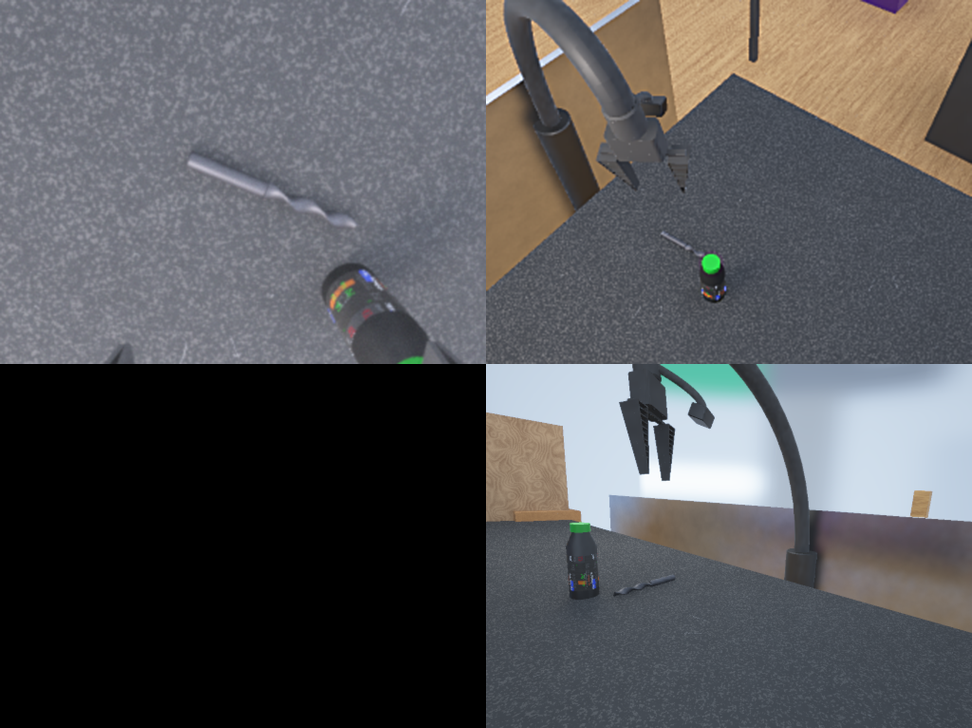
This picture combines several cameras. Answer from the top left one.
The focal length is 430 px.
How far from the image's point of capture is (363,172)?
319 millimetres

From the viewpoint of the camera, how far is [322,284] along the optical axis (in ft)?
1.103

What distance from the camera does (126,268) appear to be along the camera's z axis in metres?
0.319

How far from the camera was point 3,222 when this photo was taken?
30.2cm

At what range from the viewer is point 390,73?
1.000ft

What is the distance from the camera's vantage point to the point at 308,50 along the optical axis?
296mm

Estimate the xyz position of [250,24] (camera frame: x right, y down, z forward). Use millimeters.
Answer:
(4, -100, 289)

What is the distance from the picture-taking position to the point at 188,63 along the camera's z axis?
290 millimetres

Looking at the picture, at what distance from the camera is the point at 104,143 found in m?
0.297

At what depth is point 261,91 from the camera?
0.299 metres
